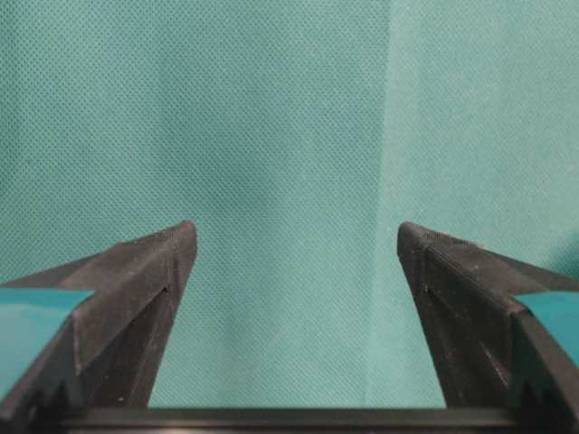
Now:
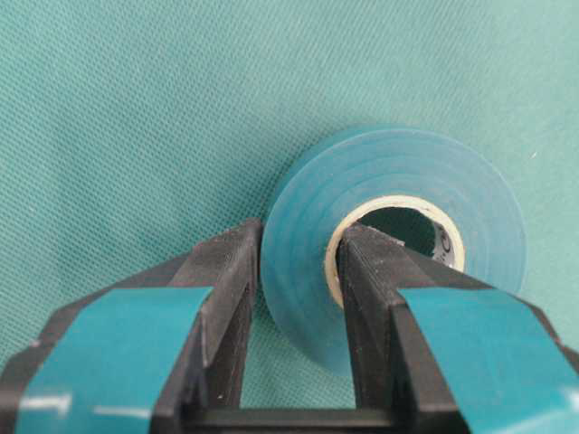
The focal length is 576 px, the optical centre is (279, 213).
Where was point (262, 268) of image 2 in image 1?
moved
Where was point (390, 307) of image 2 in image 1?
on the gripper
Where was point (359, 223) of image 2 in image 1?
moved
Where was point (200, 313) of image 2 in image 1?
on the gripper
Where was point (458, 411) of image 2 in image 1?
on the gripper
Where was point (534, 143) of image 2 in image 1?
out of view
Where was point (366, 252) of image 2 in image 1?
on the gripper
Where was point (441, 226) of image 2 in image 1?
moved
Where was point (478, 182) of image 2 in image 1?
out of view
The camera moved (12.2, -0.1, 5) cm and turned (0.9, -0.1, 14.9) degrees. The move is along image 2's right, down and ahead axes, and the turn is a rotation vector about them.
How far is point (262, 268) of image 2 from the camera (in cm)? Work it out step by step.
Same point in image 1: it moved, so can't triangulate
Depth by eye ≈ 14.7 cm
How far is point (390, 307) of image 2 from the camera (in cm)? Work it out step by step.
Same point in image 1: it moves with the camera, so can't triangulate
Depth by eye ≈ 9.3 cm
